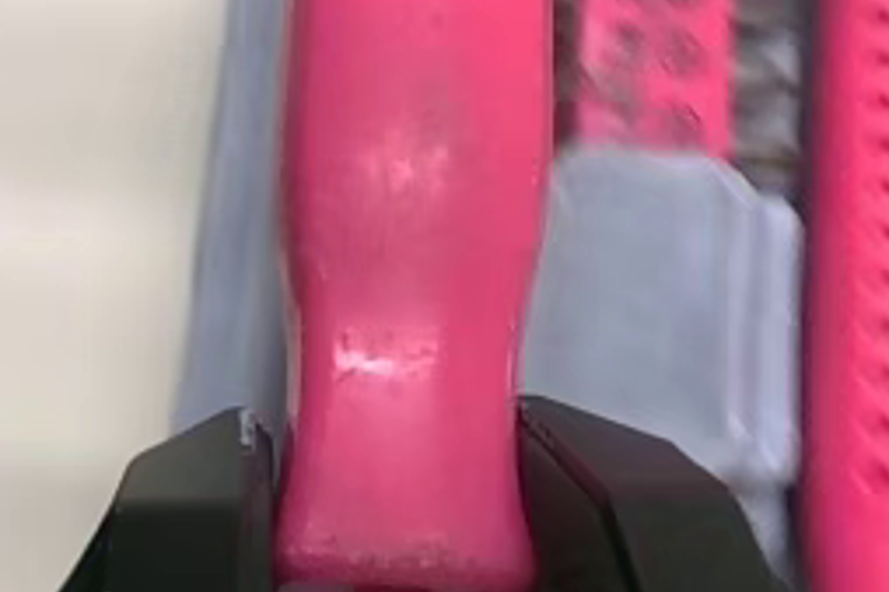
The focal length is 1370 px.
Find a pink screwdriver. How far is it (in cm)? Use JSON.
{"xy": [411, 12], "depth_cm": 9.4}
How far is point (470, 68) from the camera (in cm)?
9.4
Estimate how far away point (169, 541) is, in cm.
7.6
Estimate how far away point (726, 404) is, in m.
0.131
